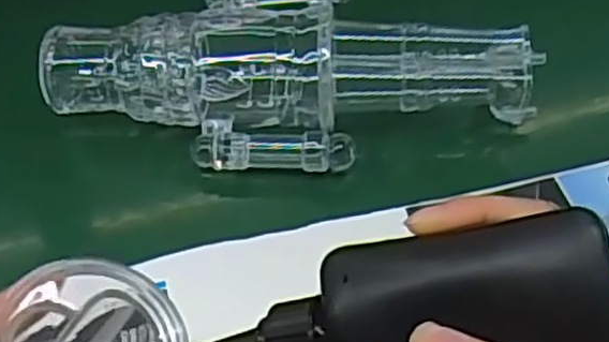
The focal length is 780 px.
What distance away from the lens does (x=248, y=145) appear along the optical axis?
47.4 centimetres

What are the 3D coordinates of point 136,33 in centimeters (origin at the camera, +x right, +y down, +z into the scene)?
(-10.1, -8.3, 47.1)

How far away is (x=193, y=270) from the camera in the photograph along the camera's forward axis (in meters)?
0.42

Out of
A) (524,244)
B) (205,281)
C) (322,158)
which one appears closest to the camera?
(524,244)

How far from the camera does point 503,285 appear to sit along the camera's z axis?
22.5 cm

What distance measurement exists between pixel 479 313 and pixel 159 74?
0.30 metres

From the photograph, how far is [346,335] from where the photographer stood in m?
0.25

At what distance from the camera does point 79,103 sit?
488 millimetres

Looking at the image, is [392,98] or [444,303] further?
[392,98]

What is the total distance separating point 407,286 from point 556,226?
4.7 centimetres

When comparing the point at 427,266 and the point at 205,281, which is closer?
the point at 427,266

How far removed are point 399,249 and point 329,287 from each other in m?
0.03

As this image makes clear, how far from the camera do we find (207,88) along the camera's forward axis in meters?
0.49

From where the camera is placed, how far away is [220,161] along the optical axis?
1.538 ft

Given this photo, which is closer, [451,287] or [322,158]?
[451,287]

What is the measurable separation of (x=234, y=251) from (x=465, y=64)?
18.5cm

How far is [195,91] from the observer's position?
1.592 ft

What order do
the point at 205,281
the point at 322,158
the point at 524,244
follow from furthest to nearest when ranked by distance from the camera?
the point at 322,158 > the point at 205,281 > the point at 524,244

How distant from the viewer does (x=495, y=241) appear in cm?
22.8

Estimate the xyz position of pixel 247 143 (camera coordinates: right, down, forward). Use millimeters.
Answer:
(-35, -17, 474)

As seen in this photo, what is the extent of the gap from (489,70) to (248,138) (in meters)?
0.15

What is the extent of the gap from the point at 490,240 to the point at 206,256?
0.723 ft

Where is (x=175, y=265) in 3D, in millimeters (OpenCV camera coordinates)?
(-68, 50, 414)
